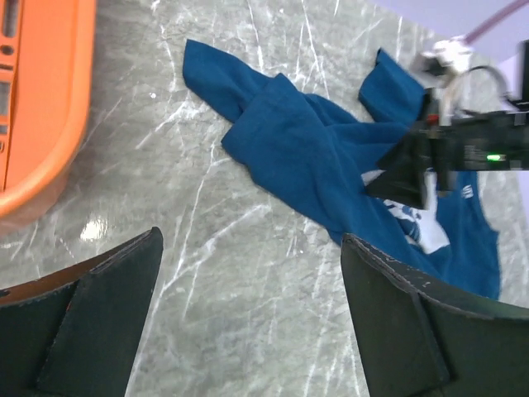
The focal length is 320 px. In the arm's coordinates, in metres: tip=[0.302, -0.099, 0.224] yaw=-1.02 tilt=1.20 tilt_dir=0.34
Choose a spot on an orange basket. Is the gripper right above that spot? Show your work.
Orange basket: at (46, 37)
Where the gripper would land: (159, 265)
Gap right in the picture ≈ -0.130 m
Gap up in the picture ≈ 0.207 m
Picture right, in the arm's axes = (cos(yaw), sin(yaw)) = (cos(-1.02), sin(-1.02)) = (0.523, -0.852)
Picture up, in the arm's axes = (-sin(yaw), cos(yaw)) = (0.852, 0.523)
Move = gap right · picture right + gap up · picture up = -0.130 · (0.523, -0.852) + 0.207 · (0.852, 0.523) = (0.108, 0.219) m
Goal = tip + move = (0.302, -0.099) + (0.108, 0.219) = (0.410, 0.120) m
Distance to move = √(0.108² + 0.219²) = 0.244 m
Lined up (within 0.02 m)? 0.244 ≥ 0.02, so no
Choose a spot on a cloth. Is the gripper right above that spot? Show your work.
Cloth: at (303, 148)
Where the gripper would land: (159, 265)
Gap right in the picture ≈ 0.149 m
Gap up in the picture ≈ 0.145 m
Picture right, in the arm's axes = (cos(yaw), sin(yaw)) = (cos(-1.02), sin(-1.02)) = (0.523, -0.852)
Picture up, in the arm's axes = (-sin(yaw), cos(yaw)) = (0.852, 0.523)
Move = gap right · picture right + gap up · picture up = 0.149 · (0.523, -0.852) + 0.145 · (0.852, 0.523) = (0.201, -0.051) m
Goal = tip + move = (0.302, -0.099) + (0.201, -0.051) = (0.503, -0.150) m
Distance to move = √(0.201² + (-0.051)²) = 0.207 m
Lined up (within 0.02 m)? 0.207 ≥ 0.02, so no
